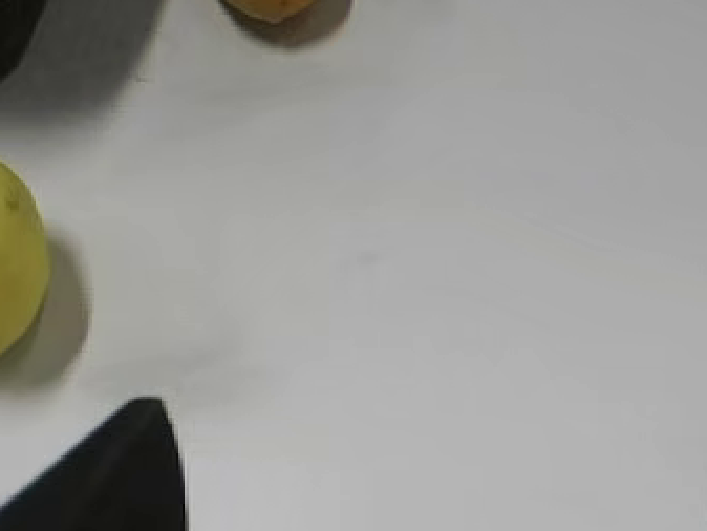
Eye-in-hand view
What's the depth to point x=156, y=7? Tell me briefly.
Roughly 0.53m.
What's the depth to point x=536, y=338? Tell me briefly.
Roughly 0.38m.
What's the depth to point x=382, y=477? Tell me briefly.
Roughly 0.36m.
